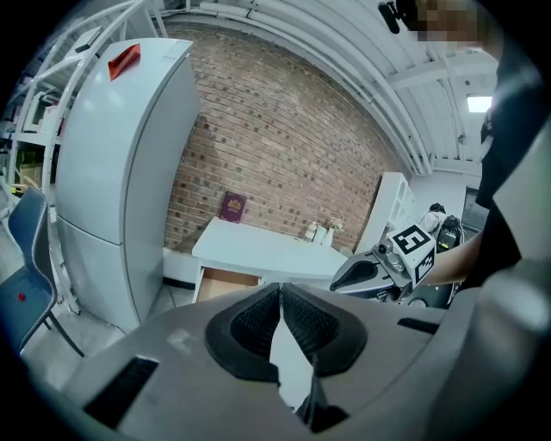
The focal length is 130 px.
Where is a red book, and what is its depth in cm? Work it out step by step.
Location: (234, 202)
Endpoints: (222, 204), (243, 211)
Size in the image = √((243 − 222)² + (211 − 204)²) = 22 px
Physical size ≈ 16.3 cm
Depth = focal length × physical size / size in the image = 130 × 16.3 / 22 = 96.3 cm
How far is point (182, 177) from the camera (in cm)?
81.3
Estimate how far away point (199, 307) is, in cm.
5.6
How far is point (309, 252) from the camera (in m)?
0.963
